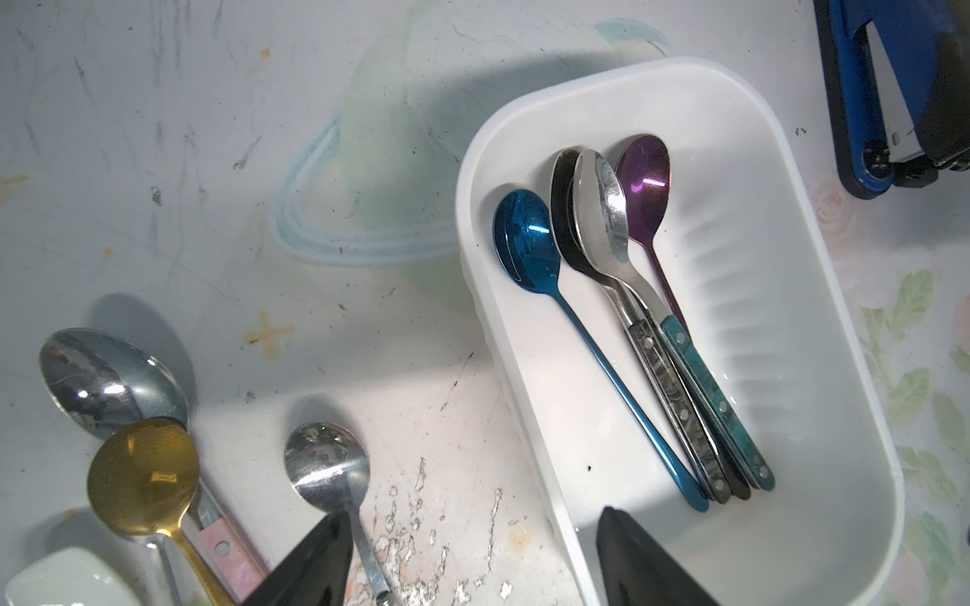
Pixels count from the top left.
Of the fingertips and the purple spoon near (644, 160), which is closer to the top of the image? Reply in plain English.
The purple spoon near (644, 160) is nearer the top of the image than the fingertips.
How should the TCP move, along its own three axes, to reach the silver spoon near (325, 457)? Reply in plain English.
The fingertips will meet the silver spoon near (325, 457) after a gripper-frame move of 2.7 inches left, 1.4 inches down and 1.9 inches forward.
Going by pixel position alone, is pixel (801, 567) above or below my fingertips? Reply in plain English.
In the photo, pixel (801, 567) is below the fingertips.
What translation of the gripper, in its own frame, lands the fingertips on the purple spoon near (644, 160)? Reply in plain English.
The fingertips will meet the purple spoon near (644, 160) after a gripper-frame move of 3.7 inches right, 3.0 inches up and 5.6 inches forward.
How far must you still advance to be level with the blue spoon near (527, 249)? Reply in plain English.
Counting only the direction the gripper points, the blue spoon near (527, 249) is ahead of the jaw tips by 4.4 inches.
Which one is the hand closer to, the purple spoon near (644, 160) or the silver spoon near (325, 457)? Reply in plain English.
Considering the purple spoon near (644, 160) and the silver spoon near (325, 457), the one nearest the gripper tips turns out to be the silver spoon.
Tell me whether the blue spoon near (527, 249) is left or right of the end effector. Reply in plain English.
The lateral correction needed for the blue spoon near (527, 249) is to the right.
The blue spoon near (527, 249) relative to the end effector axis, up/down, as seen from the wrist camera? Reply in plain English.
The end-effector-frame vertical offset from the gripper line to the blue spoon near (527, 249) comes out to 1.5 inches up.
